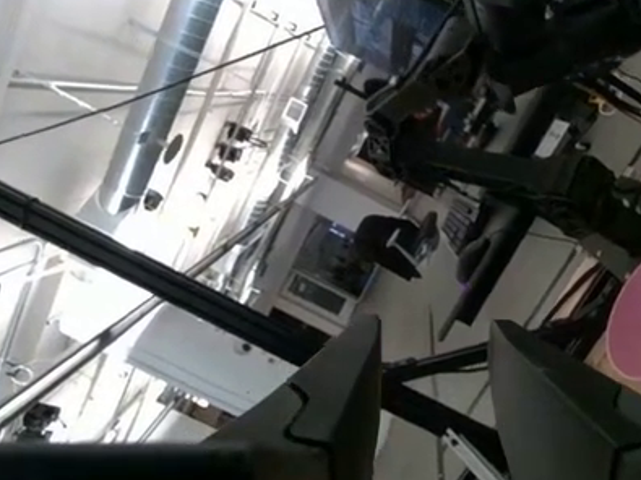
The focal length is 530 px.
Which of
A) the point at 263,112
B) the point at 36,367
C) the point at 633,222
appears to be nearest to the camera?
the point at 633,222

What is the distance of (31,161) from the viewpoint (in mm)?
3318

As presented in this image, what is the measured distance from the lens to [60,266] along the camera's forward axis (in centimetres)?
415.7

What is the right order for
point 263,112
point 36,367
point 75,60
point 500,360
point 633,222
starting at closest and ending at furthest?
1. point 500,360
2. point 633,222
3. point 75,60
4. point 36,367
5. point 263,112

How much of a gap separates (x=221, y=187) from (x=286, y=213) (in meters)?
0.643

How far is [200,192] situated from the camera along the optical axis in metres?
4.731

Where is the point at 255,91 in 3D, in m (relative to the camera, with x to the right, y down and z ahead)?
(-0.568, -1.336, 4.885)

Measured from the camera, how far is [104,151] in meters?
3.881

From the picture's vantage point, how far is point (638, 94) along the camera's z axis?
1.539m

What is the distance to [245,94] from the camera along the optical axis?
4834 millimetres

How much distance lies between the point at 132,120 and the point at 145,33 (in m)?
0.622

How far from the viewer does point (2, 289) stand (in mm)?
3842

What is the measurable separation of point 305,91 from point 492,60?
15.369 feet

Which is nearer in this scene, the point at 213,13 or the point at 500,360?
the point at 500,360

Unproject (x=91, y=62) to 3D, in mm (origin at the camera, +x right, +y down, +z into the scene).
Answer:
(-1368, -1073, 3397)

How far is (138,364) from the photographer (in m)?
4.301

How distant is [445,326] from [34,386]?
3.688 metres

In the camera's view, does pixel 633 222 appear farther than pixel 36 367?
No

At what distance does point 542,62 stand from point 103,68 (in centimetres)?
352.9

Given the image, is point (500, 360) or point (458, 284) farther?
point (458, 284)

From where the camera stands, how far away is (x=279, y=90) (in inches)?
196.57

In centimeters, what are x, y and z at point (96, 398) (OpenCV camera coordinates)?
(-184.9, 132.5, 462.4)

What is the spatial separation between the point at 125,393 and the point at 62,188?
6.420 ft
